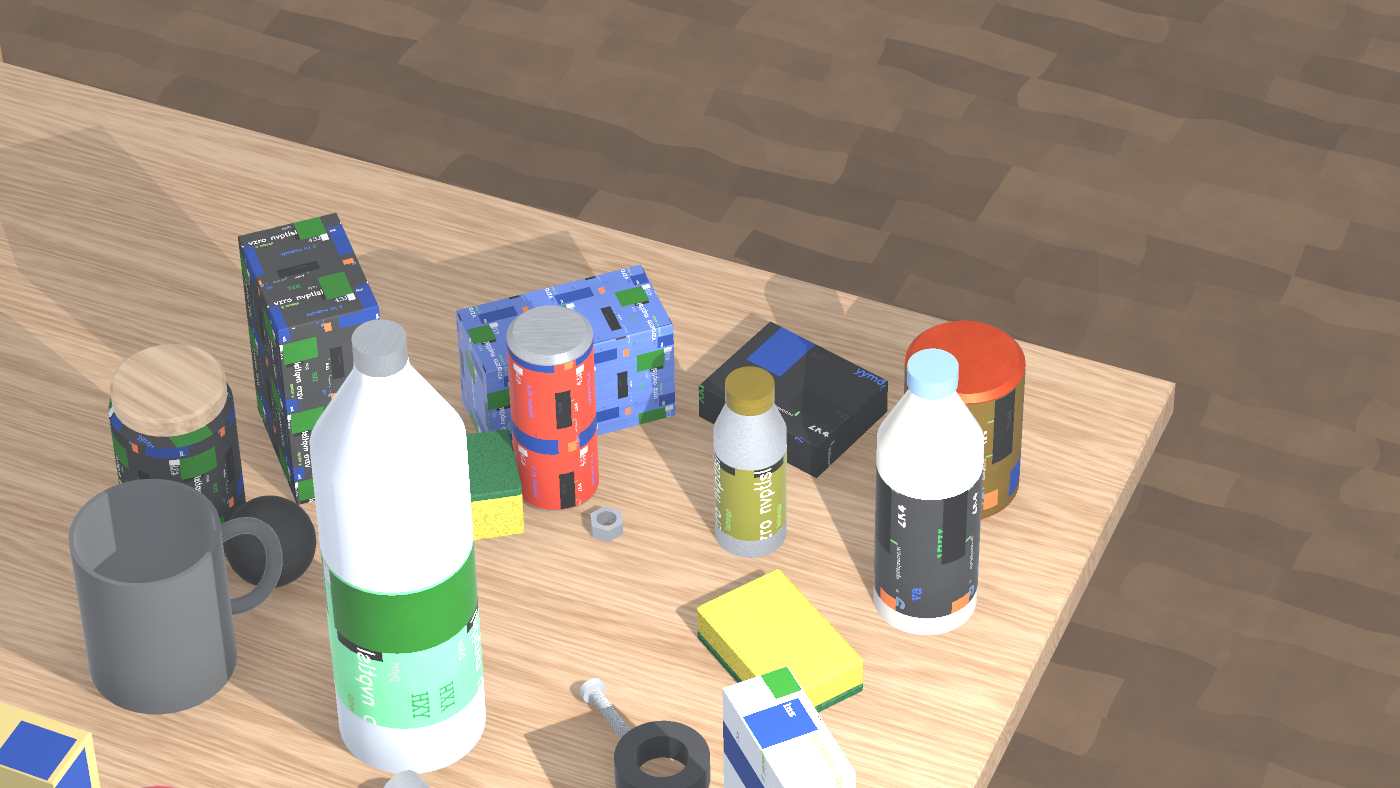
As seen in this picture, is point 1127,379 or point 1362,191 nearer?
point 1127,379

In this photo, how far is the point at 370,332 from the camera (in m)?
2.34

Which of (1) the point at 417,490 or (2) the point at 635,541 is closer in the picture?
(1) the point at 417,490

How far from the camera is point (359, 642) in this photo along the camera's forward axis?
2446mm

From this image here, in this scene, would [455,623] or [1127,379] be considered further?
[1127,379]

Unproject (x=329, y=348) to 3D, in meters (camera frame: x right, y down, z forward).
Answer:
(-0.226, -0.028, 2.600)

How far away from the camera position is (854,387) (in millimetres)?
2710

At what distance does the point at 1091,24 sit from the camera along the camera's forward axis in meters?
4.45

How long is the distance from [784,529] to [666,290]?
0.24m

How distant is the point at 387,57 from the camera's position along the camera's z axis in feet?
14.52

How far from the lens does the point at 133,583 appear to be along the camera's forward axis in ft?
8.13

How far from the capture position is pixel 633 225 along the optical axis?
166.49 inches

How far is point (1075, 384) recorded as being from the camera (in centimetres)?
275.1

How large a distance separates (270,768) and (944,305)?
1.72 meters

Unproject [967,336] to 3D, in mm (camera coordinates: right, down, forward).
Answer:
(165, -35, 2624)

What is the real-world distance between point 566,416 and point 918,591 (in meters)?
0.24

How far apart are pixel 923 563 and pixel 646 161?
1792mm
